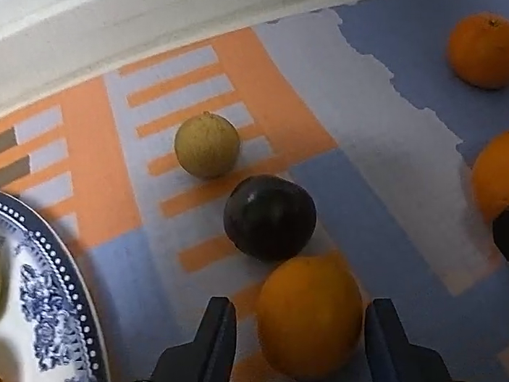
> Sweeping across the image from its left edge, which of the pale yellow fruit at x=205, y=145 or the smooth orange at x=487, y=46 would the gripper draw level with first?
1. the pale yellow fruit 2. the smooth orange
1. the pale yellow fruit
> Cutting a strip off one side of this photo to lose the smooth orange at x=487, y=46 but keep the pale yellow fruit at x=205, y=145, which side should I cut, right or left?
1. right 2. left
1. right
